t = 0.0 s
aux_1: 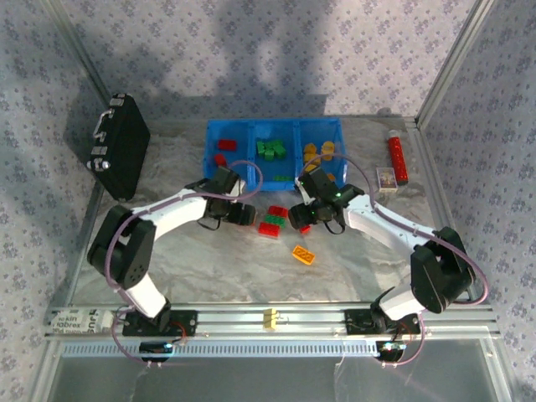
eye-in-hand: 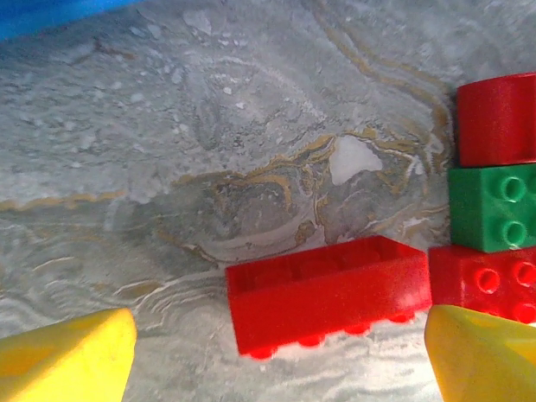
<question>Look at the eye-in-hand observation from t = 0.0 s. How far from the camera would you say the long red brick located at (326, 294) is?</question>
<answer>10.3 cm.</answer>
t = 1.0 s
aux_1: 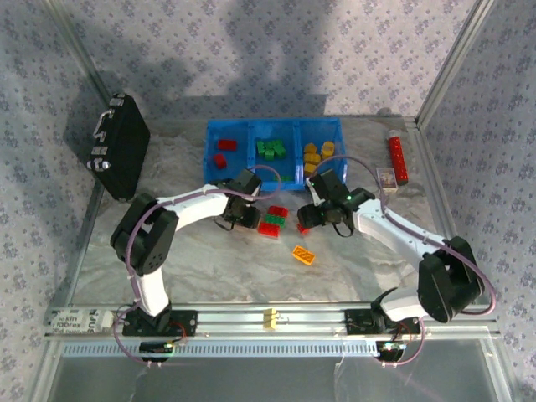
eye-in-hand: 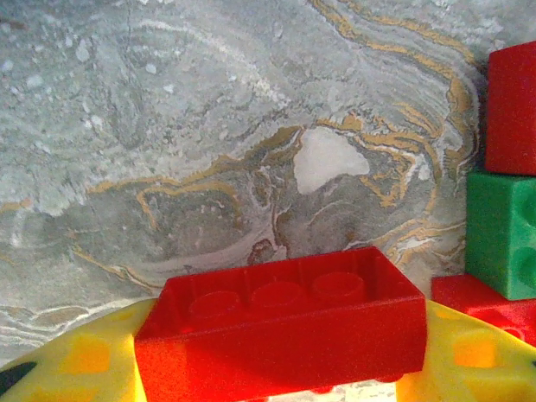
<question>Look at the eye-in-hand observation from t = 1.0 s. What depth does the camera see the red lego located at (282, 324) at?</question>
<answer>7.6 cm.</answer>
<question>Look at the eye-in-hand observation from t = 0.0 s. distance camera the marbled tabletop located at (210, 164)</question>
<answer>12.5 cm.</answer>
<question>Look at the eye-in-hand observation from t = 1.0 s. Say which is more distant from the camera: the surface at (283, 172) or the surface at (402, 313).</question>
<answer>The surface at (283, 172).</answer>
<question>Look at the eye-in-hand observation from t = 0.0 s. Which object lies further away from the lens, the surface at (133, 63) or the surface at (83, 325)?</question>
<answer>The surface at (133, 63).</answer>
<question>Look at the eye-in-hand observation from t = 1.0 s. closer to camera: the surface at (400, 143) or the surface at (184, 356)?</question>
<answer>The surface at (184, 356).</answer>
